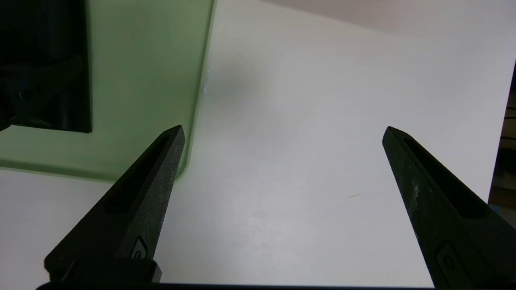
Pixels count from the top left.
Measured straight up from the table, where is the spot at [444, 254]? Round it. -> About 23 centimeters
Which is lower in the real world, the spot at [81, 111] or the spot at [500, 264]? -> The spot at [81, 111]
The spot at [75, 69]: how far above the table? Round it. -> About 3 centimeters
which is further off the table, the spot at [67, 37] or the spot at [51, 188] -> The spot at [67, 37]
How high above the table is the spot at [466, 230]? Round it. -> About 24 centimeters
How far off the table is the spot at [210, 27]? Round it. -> About 0 centimeters
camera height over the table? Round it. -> About 30 centimeters
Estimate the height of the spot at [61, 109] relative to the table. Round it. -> About 3 centimeters
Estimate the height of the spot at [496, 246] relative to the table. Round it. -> About 25 centimeters
